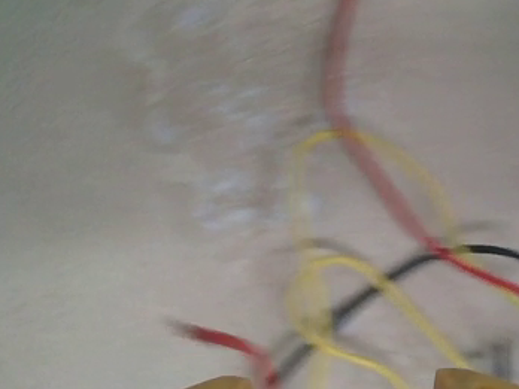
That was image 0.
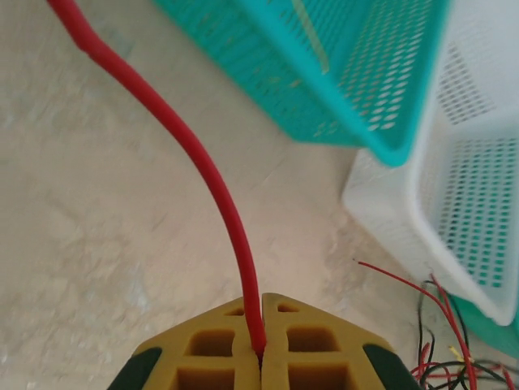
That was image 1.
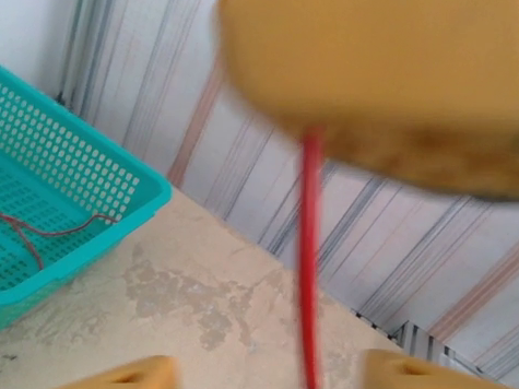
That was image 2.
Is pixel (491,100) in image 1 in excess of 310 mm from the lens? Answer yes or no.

yes

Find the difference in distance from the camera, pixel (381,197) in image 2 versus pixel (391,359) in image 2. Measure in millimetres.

562

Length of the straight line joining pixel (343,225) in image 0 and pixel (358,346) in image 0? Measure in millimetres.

44

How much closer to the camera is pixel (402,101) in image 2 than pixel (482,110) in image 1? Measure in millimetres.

452

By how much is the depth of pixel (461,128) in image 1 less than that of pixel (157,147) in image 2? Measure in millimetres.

247

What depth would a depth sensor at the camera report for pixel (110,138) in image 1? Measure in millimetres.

218

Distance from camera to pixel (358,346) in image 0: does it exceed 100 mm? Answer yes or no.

yes

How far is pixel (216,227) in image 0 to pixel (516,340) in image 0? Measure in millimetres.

136

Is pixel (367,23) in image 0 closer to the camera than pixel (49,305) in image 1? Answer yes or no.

no

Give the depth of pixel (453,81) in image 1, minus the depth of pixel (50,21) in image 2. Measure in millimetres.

-275

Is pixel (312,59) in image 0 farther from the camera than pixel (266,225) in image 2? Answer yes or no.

no

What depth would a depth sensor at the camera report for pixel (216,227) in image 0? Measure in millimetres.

198

